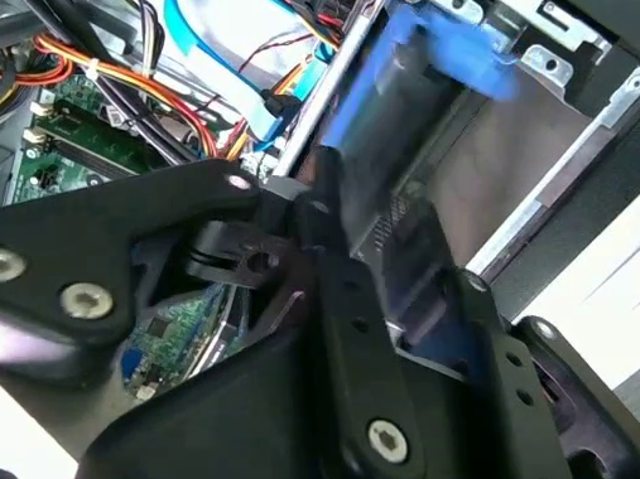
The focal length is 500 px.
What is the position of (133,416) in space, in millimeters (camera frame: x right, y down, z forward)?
(-23, 22, 62)

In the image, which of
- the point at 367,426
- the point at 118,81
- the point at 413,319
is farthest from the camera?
the point at 118,81

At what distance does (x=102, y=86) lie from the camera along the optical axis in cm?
24.1

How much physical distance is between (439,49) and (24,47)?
9.88 inches

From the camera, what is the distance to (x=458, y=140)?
0.321 metres

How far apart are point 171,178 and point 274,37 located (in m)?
0.233

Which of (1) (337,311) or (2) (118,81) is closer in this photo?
(1) (337,311)

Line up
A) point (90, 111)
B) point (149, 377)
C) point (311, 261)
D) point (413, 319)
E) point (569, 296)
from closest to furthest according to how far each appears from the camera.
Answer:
point (311, 261) < point (413, 319) < point (90, 111) < point (569, 296) < point (149, 377)

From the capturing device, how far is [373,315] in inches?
3.44

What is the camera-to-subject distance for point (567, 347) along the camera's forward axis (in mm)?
117

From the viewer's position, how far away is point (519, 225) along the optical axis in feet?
0.574

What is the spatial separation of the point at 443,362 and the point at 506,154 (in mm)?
168

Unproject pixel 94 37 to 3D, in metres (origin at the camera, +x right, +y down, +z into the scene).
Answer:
(-0.103, -0.092, 0.226)

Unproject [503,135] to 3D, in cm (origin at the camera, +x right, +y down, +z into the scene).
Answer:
(9.7, -5.5, 26.0)

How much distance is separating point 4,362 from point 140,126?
0.216 m

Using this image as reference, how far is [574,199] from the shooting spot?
162 millimetres

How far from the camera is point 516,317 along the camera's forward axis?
0.189 meters

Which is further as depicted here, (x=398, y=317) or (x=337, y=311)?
(x=398, y=317)

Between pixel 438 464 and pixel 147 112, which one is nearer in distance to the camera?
pixel 438 464

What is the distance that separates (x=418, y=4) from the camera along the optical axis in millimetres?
148

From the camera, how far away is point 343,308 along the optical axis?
85 millimetres

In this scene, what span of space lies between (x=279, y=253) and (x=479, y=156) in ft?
0.664
